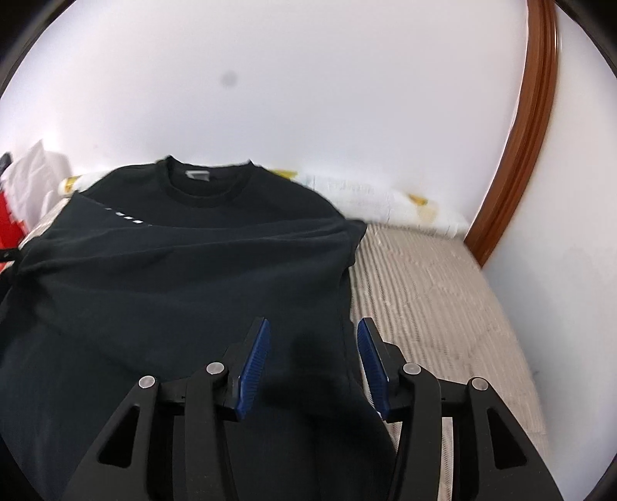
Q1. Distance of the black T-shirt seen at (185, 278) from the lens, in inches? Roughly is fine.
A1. Roughly 8 inches from the viewpoint.

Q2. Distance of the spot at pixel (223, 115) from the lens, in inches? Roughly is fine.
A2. Roughly 13 inches from the viewpoint.

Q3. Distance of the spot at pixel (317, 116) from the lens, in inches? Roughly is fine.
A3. Roughly 13 inches from the viewpoint.

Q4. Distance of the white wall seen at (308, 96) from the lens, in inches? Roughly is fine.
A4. Roughly 12 inches from the viewpoint.

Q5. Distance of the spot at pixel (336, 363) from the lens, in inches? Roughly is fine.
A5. Roughly 7 inches from the viewpoint.

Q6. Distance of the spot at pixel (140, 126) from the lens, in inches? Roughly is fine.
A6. Roughly 12 inches from the viewpoint.

